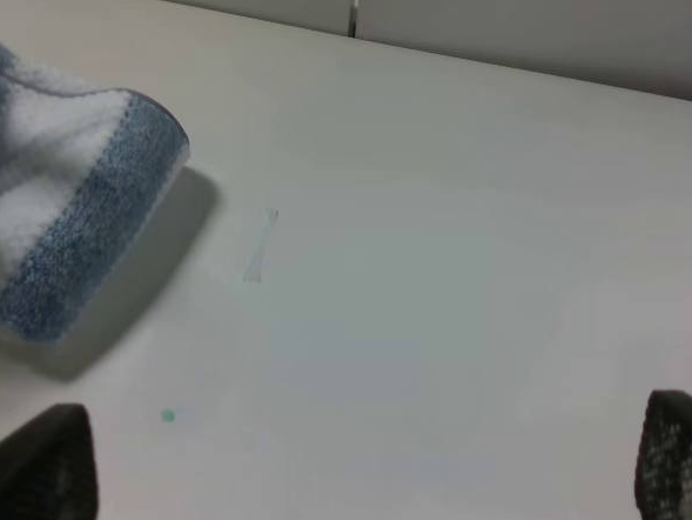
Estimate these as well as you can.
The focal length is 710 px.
1. the surface at (277, 182) or the towel near (64, 235) nearer to camera
the towel near (64, 235)
2. The surface at (394, 513) or the surface at (267, 180), which one's closer?
the surface at (394, 513)
3. Guess how far the surface at (570, 22) is from the lens. I need it in mm.
623 mm
4. If I drew a straight line from the towel near (64, 235) to the surface at (394, 513), how long would it be? I need it in mm.
234 mm
5. Could you tell me how far apart the surface at (89, 188) and the surface at (15, 257) really are? I need it in mm.
57 mm
6. Of the surface at (172, 161) and the surface at (15, 257), which sits deeper in the scene?
the surface at (172, 161)
